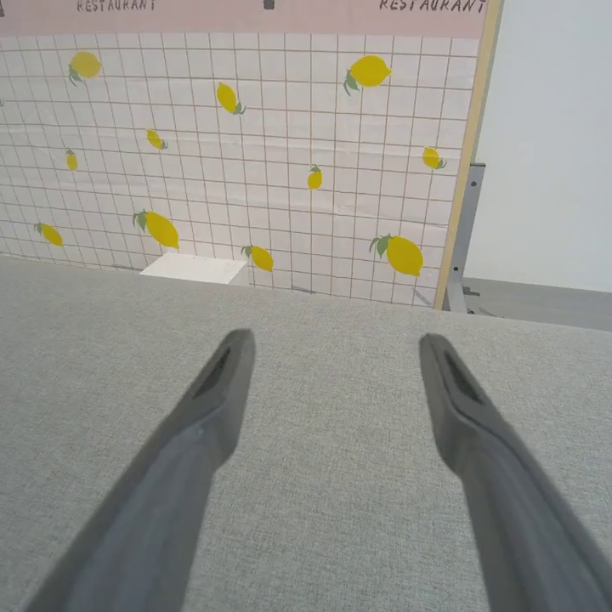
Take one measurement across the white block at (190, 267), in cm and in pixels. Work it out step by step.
Real size ≈ 23.4 cm
Opposite edges: (153, 263), (247, 274)
Apparent size = √((247 − 153)² + (274 − 263)²) = 95 px
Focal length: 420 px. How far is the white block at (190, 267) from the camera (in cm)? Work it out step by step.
Depth = focal length × real size / apparent size = 420 × 23.4 / 95 = 103.5 cm
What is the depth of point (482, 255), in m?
1.08
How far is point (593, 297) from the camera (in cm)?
107.0
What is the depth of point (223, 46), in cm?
79.5
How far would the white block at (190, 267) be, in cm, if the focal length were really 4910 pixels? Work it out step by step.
Depth = focal length × real size / apparent size = 4910 × 23.4 / 95 = 1209.4 cm
